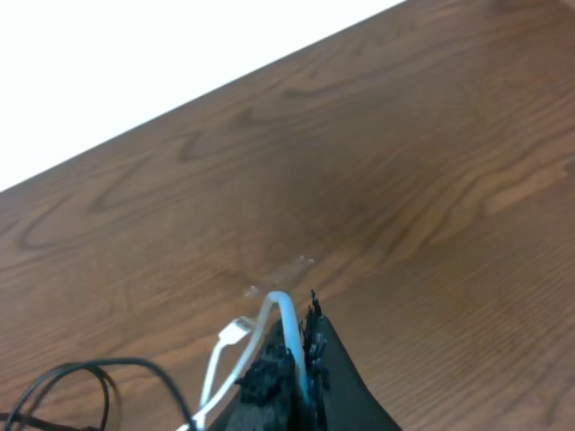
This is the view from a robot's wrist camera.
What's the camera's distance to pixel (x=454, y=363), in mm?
~349 millimeters
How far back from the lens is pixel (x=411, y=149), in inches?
~18.0 inches
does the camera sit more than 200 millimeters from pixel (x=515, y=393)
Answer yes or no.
yes
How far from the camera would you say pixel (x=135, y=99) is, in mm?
~534 millimeters
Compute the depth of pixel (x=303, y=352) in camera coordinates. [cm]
~7.6 centimeters
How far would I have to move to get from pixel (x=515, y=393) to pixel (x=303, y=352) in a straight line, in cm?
~34.3 centimeters
